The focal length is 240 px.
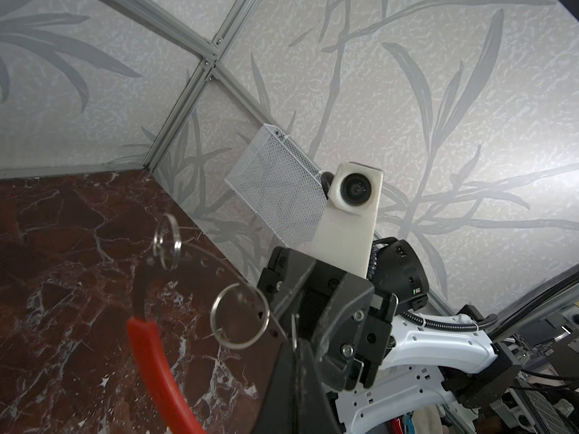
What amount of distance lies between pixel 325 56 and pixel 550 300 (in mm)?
789

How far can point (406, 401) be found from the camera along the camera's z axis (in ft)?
1.296

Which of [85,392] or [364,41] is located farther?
[364,41]

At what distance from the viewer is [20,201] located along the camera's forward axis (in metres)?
0.464

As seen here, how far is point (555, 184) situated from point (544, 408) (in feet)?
1.652

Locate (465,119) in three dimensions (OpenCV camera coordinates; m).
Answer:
(0.418, -0.216, 0.567)

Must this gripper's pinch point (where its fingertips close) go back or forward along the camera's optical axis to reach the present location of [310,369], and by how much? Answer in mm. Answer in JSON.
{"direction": "back", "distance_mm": 18}

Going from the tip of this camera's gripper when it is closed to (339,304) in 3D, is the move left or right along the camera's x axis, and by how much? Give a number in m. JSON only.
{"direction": "right", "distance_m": 0.029}

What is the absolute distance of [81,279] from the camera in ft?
1.471

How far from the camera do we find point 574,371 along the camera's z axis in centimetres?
49.0

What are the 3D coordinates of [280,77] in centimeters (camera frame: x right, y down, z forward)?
(-2.4, -35.4, 66.1)

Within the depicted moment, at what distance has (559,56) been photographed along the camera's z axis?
496mm

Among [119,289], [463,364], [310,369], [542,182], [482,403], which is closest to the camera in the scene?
[310,369]

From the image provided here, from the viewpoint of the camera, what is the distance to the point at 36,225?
45.5 cm

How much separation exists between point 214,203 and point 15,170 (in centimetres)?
43.0

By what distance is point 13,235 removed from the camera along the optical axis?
421 millimetres

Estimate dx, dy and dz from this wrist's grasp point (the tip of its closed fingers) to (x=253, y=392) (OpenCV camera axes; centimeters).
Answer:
(-8.0, 30.5, 43.8)

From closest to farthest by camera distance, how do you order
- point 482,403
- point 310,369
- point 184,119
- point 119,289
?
1. point 310,369
2. point 482,403
3. point 119,289
4. point 184,119

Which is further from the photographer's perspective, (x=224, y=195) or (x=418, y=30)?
(x=224, y=195)

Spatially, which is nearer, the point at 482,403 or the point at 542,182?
the point at 482,403

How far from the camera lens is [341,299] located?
0.483 ft

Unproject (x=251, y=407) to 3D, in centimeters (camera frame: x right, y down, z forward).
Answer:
(-7.9, 36.8, 50.7)

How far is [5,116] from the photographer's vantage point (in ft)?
1.454

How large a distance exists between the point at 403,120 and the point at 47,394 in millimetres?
803

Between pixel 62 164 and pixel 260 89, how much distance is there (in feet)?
1.694

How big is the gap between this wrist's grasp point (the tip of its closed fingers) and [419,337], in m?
0.274

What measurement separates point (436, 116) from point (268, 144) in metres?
0.430
